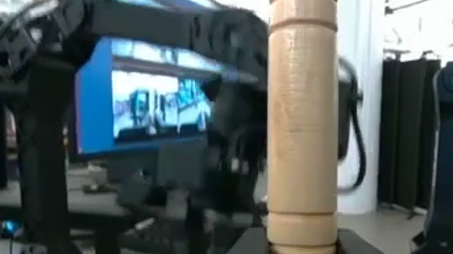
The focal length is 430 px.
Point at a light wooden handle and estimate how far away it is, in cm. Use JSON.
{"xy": [300, 117], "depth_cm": 9.3}
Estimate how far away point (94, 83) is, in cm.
83.2
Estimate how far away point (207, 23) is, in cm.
39.0
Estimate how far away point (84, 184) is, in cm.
103.3
